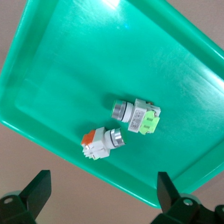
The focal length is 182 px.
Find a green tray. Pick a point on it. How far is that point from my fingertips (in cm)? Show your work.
Where the fingertips would meet: pixel (104, 182), depth ≈ 16.4 cm
Green tray: pixel (34, 56), depth ≈ 23.9 cm
Forward = object depth − fingertip depth = 23.9 − 16.4 = 7.5 cm
Right of the fingertips ≈ -9.8 cm
Down from the fingertips ≈ -13.9 cm
Total distance = √(forward² + right² + down²) = √(7.5² + (-9.8)² + (-13.9)²) = 18.6 cm
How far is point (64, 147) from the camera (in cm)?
29.0
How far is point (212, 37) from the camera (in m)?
0.21
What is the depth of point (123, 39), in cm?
22.1
